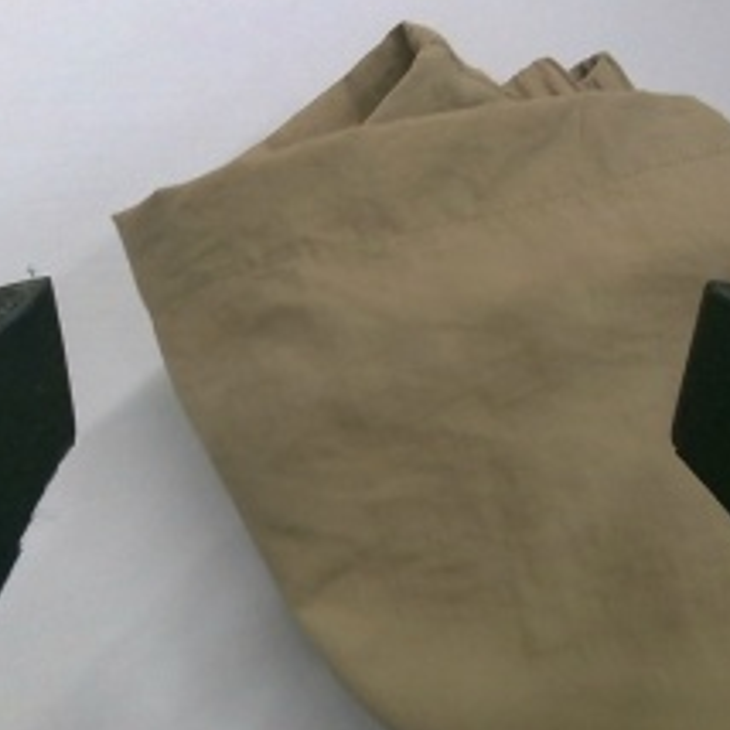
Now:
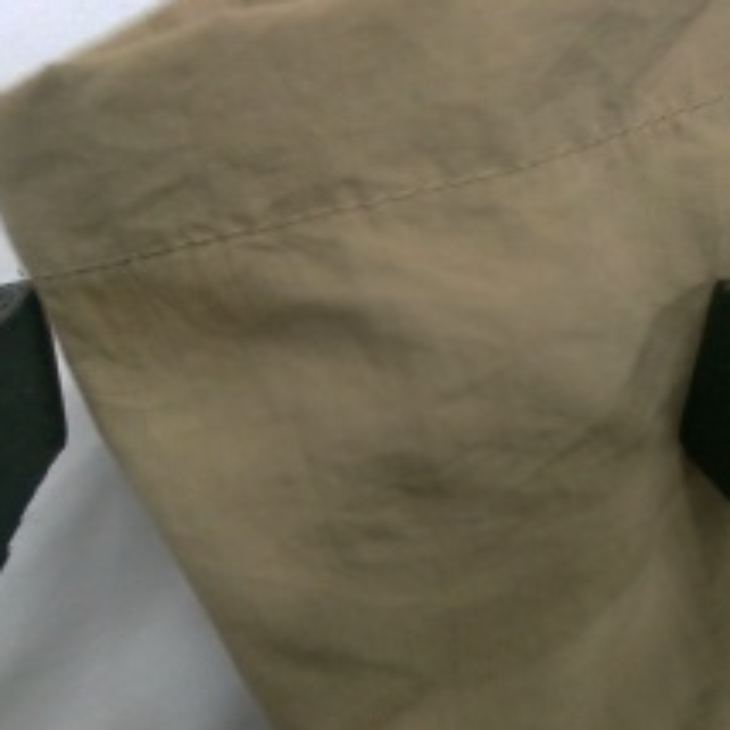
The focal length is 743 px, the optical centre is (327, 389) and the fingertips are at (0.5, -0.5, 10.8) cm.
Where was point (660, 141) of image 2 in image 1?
[525, 216]
